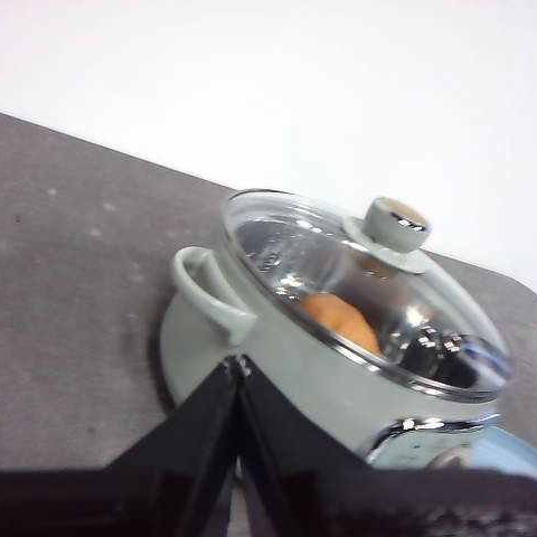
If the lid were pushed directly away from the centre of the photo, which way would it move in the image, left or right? Right.
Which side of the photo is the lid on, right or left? Right.
